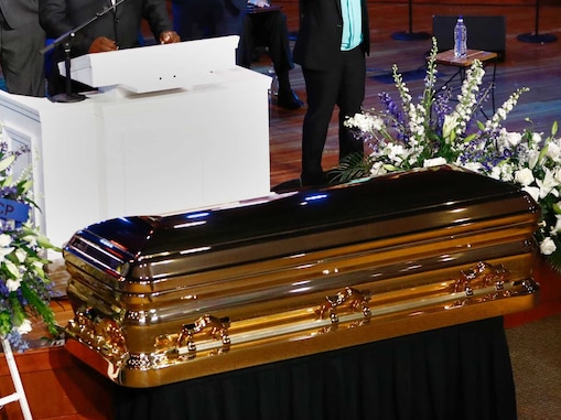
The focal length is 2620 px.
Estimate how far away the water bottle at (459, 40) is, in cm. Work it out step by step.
Opposite edges: (460, 17), (460, 58)
Physical span ≈ 23.9 cm
Span in the image = 58 - 17 = 41 px
Depth = focal length · physical span / span in the image = 2620 · 23.9 / 41 = 1527.3 cm
